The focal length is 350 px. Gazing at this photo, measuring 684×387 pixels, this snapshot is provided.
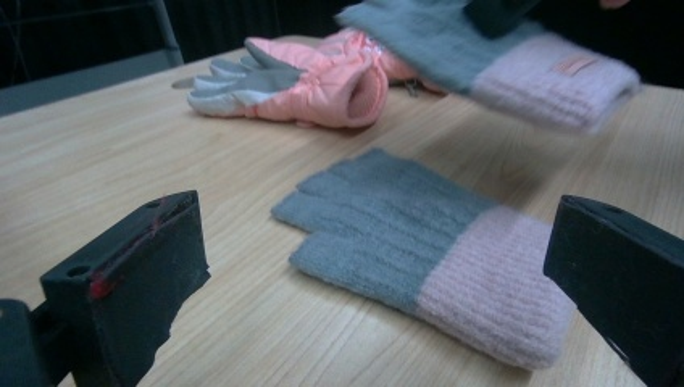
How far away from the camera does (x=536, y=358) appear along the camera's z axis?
122 mm

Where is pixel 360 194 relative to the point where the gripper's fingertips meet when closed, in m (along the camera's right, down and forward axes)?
(0.002, -0.007, 0.098)

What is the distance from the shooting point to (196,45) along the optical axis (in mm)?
1439

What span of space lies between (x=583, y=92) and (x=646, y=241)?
0.377 feet

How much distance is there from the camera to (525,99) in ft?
0.526

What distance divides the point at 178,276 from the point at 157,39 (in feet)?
5.095

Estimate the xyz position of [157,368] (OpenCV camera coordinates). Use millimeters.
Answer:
(-74, 70, 139)

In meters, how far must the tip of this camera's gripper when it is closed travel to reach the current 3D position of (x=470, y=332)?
0.064

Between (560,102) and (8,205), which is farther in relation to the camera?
(8,205)

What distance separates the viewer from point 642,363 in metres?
0.066

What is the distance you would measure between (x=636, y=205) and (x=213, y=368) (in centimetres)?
24.1

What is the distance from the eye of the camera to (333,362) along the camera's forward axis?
13.8 centimetres

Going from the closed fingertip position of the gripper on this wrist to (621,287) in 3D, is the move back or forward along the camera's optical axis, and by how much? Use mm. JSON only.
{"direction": "back", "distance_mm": 44}

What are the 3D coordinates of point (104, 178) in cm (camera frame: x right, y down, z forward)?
(-18.0, -1.2, 26.3)

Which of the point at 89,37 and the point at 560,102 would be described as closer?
the point at 560,102

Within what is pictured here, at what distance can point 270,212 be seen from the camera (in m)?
0.219

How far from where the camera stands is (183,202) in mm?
82

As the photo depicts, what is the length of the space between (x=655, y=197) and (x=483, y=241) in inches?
5.10

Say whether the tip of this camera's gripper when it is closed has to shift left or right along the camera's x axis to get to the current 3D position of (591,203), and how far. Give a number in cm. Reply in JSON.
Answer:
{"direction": "right", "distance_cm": 4.8}

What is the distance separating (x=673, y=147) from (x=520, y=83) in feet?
0.600

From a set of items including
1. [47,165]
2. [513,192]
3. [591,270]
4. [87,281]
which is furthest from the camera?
[47,165]

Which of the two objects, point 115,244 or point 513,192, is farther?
point 513,192

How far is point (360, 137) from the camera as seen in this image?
29.2 centimetres

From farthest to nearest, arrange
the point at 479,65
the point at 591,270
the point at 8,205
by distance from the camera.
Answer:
the point at 8,205 > the point at 479,65 > the point at 591,270

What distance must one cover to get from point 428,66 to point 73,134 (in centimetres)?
34.0

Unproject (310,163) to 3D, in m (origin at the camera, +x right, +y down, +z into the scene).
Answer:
(-0.024, -0.023, 0.263)

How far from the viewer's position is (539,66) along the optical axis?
0.561 feet
